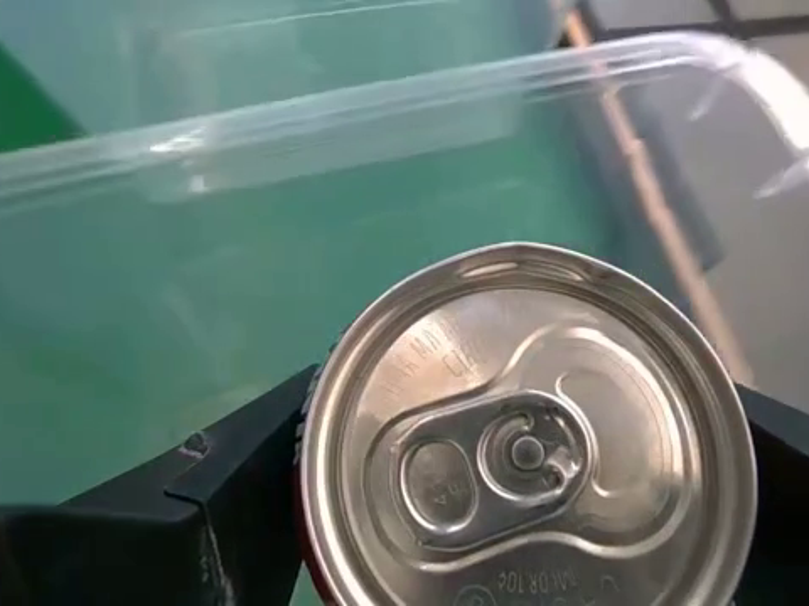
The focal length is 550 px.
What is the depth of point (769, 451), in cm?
7.4
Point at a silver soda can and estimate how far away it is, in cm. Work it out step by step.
Position in the image: (530, 463)
Edge pixels: (305, 425), (745, 425)
Apparent span = 745 - 305 = 440 px
True span ≈ 6.0 cm
Depth = focal length * true span / apparent span = 550 * 6.0 / 440 = 7.5 cm
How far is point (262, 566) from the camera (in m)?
0.07
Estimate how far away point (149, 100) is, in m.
0.32
